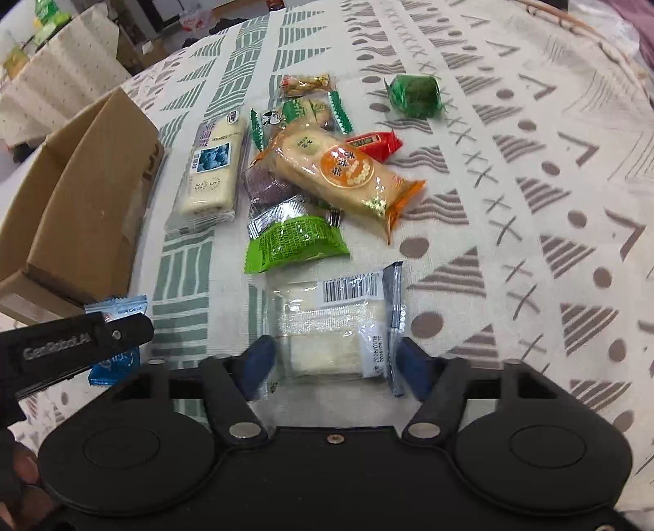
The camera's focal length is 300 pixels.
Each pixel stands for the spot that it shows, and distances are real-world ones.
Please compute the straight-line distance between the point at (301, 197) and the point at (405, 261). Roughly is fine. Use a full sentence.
The vector from the point at (301, 197) to the point at (405, 261) has a length of 76 mm.
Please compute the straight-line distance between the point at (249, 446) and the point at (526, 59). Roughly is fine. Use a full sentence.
The vector from the point at (249, 446) to the point at (526, 59) has a length of 393 mm.
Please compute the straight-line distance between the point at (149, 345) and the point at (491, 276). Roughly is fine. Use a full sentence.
The vector from the point at (149, 345) to the point at (491, 276) has a length of 232 mm.
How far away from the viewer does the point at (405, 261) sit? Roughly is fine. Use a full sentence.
From where the picture was taken, the point at (405, 261) is about 172 mm away.
